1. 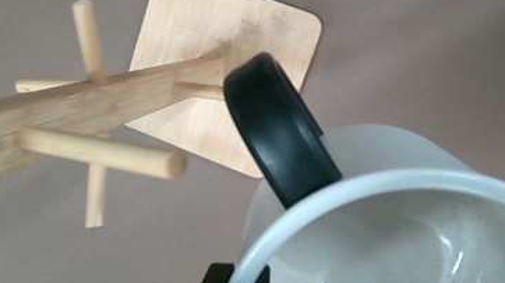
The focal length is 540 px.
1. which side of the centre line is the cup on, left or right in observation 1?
right
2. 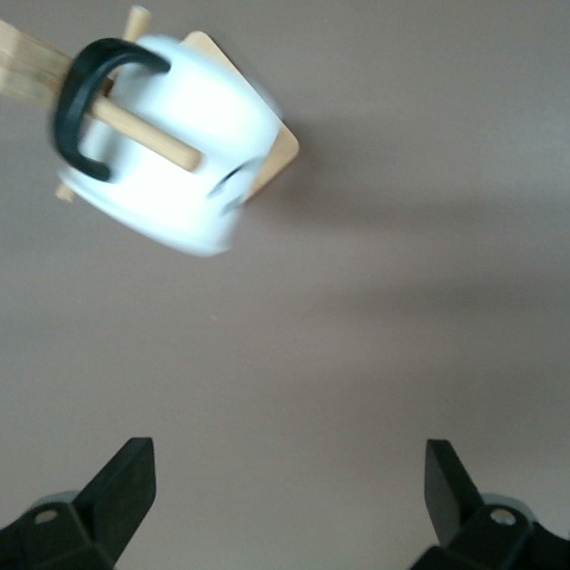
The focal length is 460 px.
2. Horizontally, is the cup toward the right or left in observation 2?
left
